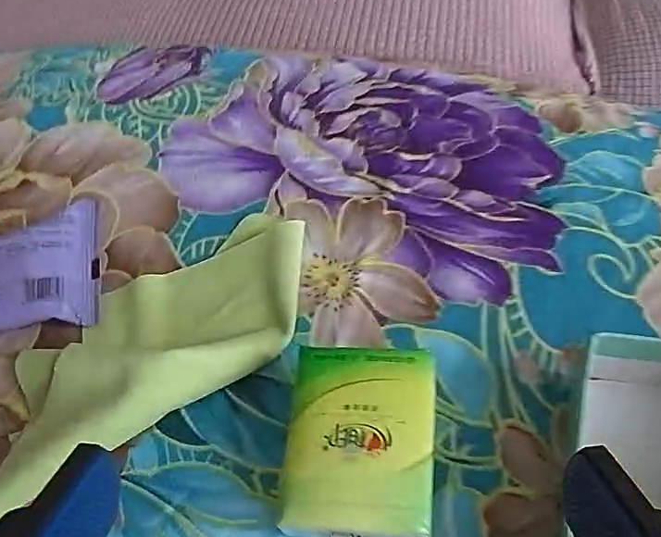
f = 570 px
What distance is the green tissue pack at pixel (359,440) from the camera at (centimetres)?
Answer: around 17.0 cm
Give me the depth of the green cloth at pixel (160,356). Report lengths in centimetres.
Answer: around 19.3 cm
Determine the distance from the green cloth at pixel (160,356) to the purple packet at pixel (31,287). Report lengths in centimetres.
Answer: around 7.8 cm
Need depth of pixel (487,278) from the camera. Report lengths in centimetres.
Answer: around 22.8 cm
What is the depth value of the purple packet at pixel (31,287) (centimetres)?
Answer: around 22.1 cm
Report the depth value at pixel (84,44). Report lengths in centimetres.
Answer: around 39.4 cm
Guess how far pixel (555,396) is from the lens. Report lengths in centimetres.
Answer: around 19.5 cm
